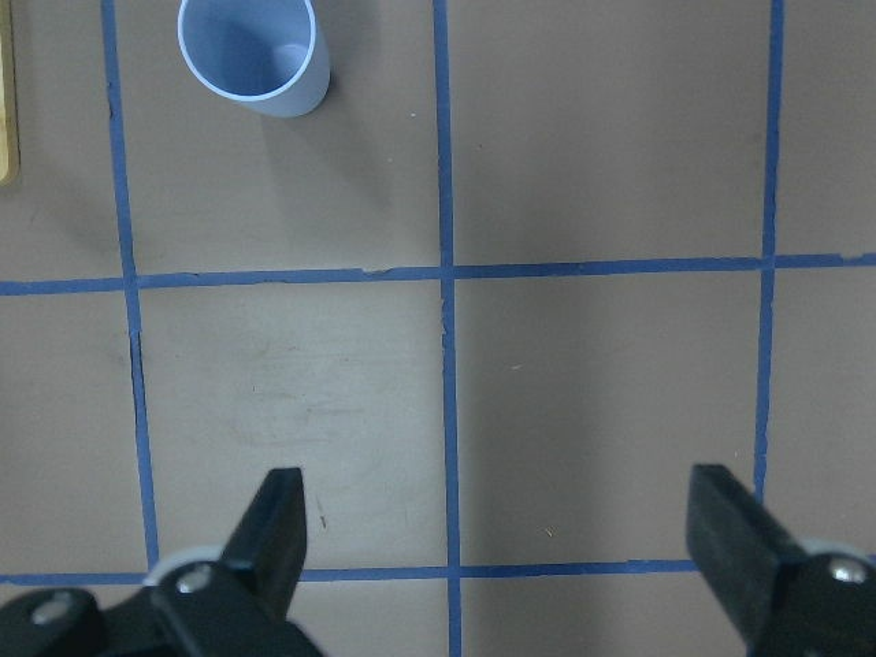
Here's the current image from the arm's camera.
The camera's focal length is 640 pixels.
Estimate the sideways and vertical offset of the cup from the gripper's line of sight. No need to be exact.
15cm to the left and 17cm up, roughly.
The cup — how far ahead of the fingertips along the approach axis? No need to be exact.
Approx. 33cm.
